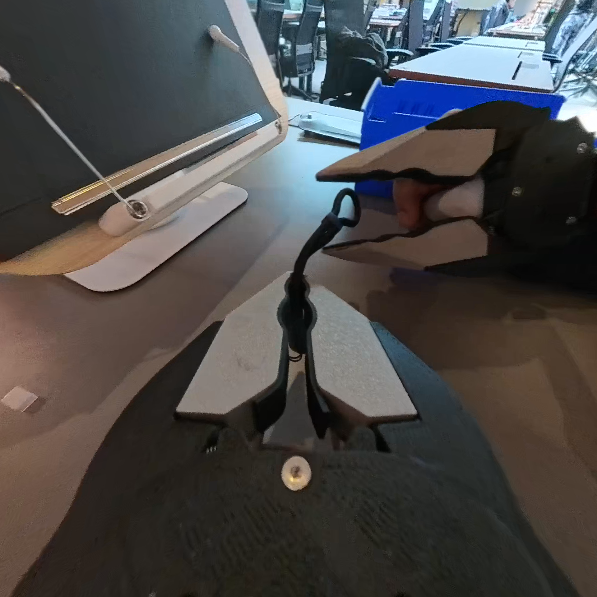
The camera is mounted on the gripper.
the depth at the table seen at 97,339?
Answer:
19.7 cm
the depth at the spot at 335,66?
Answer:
163.7 cm
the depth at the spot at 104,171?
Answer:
15.2 cm
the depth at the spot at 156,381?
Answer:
7.2 cm
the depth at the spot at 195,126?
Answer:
20.3 cm
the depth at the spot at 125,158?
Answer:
16.1 cm
